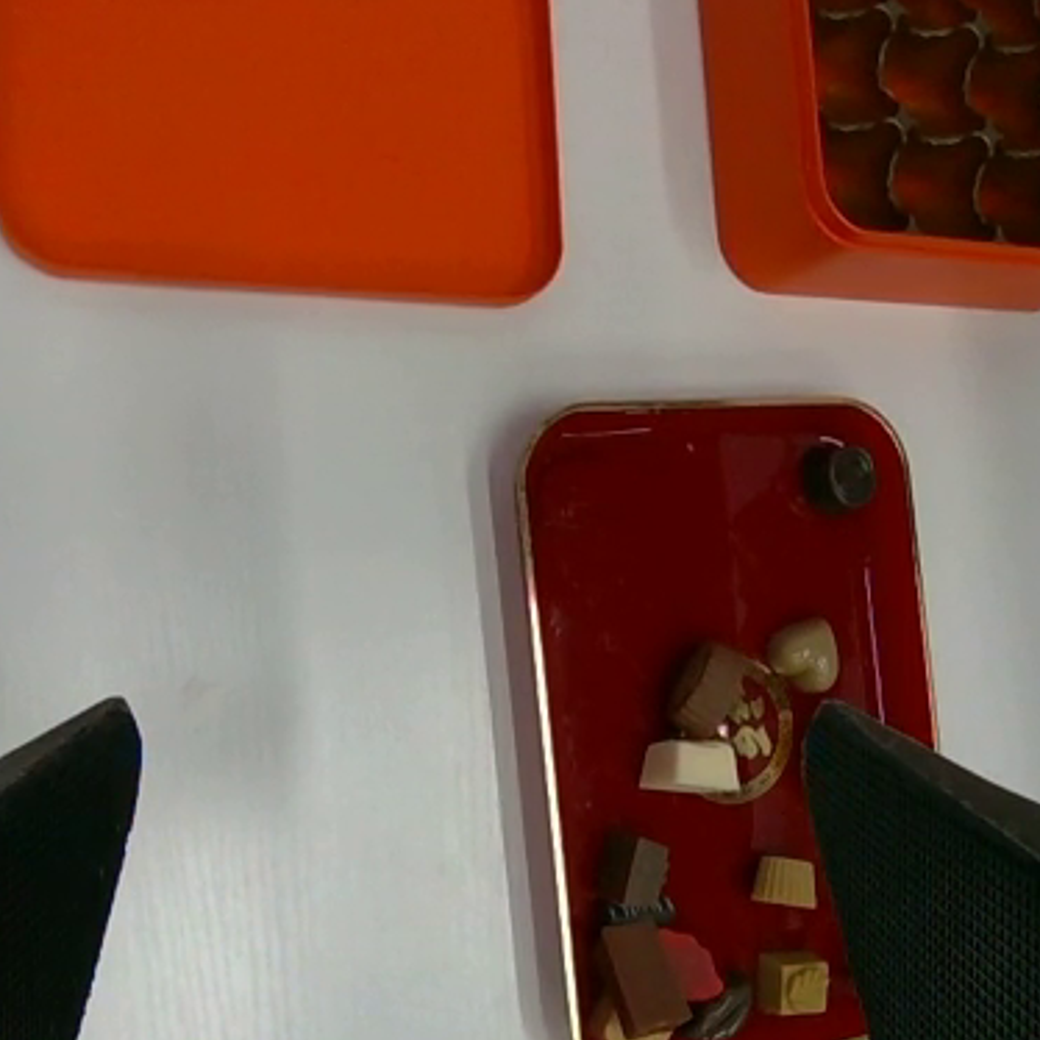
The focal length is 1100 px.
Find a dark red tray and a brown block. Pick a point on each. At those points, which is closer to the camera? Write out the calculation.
Dark red tray: at (674, 535), depth: about 40.2 cm
Brown block: at (638, 974), depth: about 36.2 cm
Compare the depths: 36.2 < 40.2
Closer: brown block
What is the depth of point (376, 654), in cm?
36.0
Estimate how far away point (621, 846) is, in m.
0.375
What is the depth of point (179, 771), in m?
0.334
